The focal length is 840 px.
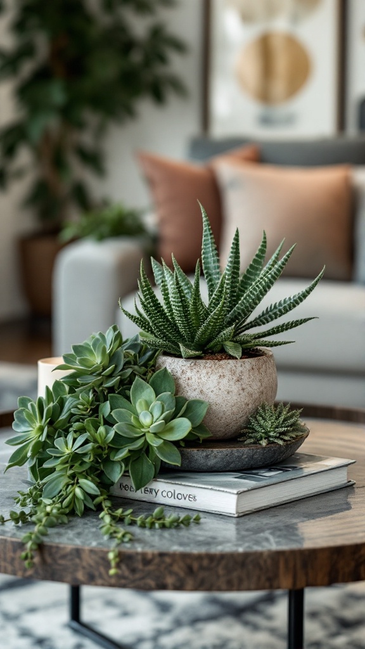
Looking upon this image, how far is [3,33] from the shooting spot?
13.6ft

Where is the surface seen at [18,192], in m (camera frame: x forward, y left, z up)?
(4.37, 0.85, 0.68)

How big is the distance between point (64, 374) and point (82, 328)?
5.26 ft

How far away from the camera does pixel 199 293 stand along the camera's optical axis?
0.92 m

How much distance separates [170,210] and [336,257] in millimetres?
558

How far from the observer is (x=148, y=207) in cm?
446

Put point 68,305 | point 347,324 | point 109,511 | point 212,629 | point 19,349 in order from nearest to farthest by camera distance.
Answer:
point 109,511 < point 212,629 < point 347,324 < point 68,305 < point 19,349

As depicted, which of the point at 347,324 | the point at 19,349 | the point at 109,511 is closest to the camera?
the point at 109,511

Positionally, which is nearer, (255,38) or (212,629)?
(212,629)

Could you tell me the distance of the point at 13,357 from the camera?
11.7 feet

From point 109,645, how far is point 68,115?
3218mm

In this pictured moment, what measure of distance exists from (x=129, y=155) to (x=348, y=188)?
2115 mm

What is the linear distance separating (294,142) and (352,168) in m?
0.28

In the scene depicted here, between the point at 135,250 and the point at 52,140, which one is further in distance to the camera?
the point at 52,140

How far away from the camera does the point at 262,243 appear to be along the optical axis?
956mm

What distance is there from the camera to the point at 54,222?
4.62 m

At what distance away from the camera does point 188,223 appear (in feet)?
8.93

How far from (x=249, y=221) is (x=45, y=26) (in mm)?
2009

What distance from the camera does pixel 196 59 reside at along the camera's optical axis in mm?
4324

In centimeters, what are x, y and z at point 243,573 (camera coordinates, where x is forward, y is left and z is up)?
(72, -5, -21)

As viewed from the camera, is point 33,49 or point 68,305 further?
point 33,49

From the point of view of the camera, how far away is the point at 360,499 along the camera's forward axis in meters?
0.90

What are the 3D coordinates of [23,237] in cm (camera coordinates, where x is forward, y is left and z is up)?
(433, 82, 45)
